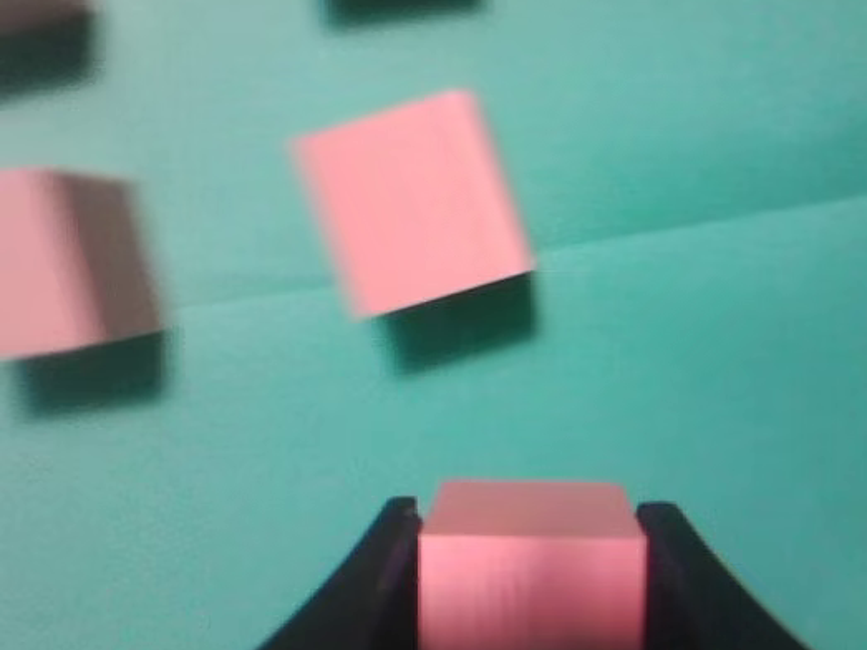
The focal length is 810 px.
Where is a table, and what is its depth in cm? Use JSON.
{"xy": [798, 383], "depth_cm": 15.9}
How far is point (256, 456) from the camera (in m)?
0.161
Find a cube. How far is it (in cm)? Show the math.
Position in the image: (527, 606)
Edge pixels: (420, 614), (645, 614)
Apparent span = 645 - 420 = 225 px
Physical span ≈ 2.8 cm
Distance = focal length · physical span / apparent span = 810 · 2.8 / 225 = 10.1 cm
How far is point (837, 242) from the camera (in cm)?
15.6
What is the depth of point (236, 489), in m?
0.162
